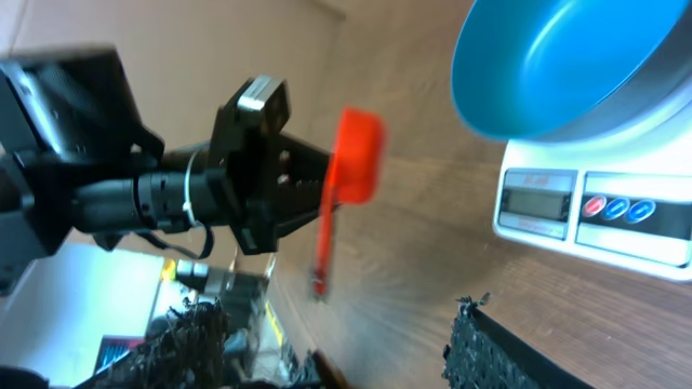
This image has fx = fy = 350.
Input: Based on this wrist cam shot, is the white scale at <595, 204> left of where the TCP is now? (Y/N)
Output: N
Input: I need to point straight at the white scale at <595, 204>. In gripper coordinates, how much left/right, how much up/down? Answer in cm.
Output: right: 18 centimetres, down: 4 centimetres
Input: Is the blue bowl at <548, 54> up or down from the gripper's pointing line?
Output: up
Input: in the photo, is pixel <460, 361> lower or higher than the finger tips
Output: lower
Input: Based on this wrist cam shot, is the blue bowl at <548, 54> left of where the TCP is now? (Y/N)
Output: N
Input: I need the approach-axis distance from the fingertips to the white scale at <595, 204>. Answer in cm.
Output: 16 centimetres
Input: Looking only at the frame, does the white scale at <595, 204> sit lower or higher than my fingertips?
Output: higher
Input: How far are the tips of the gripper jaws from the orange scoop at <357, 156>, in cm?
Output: 12 centimetres
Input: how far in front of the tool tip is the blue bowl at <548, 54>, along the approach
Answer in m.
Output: 0.24 metres
